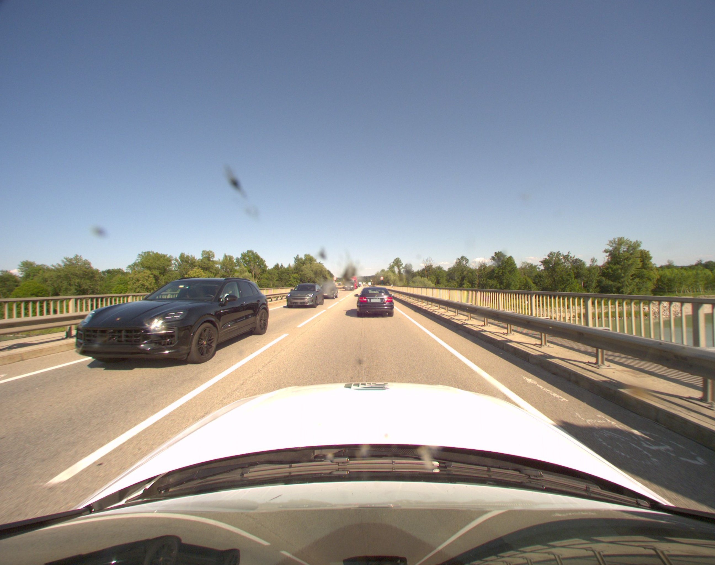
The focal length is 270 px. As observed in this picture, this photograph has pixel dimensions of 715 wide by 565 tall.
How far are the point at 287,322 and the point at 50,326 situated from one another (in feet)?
21.0

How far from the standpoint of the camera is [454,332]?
8440mm

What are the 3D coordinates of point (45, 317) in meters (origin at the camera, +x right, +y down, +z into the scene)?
(-8.51, 0.98, 7.17)

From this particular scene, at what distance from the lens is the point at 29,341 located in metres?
6.48

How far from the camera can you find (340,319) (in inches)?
463

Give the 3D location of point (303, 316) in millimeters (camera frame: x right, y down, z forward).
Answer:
(-2862, 1701, 12884)

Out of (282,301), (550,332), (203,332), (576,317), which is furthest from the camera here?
(282,301)

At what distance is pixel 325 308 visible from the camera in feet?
57.5

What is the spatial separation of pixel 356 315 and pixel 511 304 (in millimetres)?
7079

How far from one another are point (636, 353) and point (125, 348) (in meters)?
7.65

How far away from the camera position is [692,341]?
392 cm

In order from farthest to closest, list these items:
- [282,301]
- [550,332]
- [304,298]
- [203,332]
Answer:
[282,301] > [304,298] > [203,332] > [550,332]

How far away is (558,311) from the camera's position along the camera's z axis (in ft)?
22.2

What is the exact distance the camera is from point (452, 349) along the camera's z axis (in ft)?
20.2

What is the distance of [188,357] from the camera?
16.6 ft

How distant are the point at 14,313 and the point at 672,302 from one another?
1360 cm

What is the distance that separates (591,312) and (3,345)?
43.2ft

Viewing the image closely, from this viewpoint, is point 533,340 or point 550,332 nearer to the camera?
point 550,332

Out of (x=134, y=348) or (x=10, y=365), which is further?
(x=10, y=365)

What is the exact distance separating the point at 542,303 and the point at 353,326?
19.1 ft

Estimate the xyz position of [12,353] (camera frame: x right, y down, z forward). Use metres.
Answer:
(-7.11, 1.45, 5.44)

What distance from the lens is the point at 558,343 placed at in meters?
5.87

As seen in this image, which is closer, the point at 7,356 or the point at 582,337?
the point at 582,337
